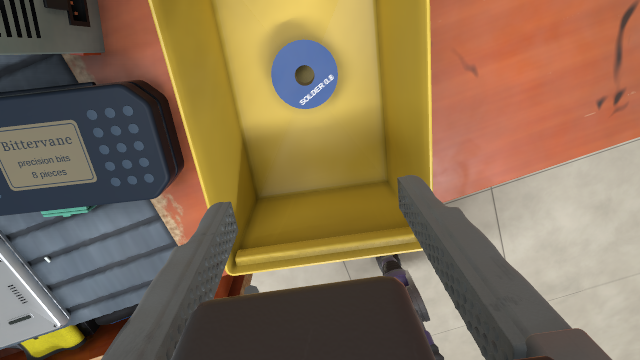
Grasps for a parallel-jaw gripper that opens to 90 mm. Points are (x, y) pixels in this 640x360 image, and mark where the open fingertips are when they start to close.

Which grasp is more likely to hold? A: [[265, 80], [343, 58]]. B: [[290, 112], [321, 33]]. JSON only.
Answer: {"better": "A", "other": "blocked"}

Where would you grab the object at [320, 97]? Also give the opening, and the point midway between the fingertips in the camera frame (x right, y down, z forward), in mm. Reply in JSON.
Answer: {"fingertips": [[266, 87], [344, 61]], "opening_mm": 74, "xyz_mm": [-13, -95, 308]}

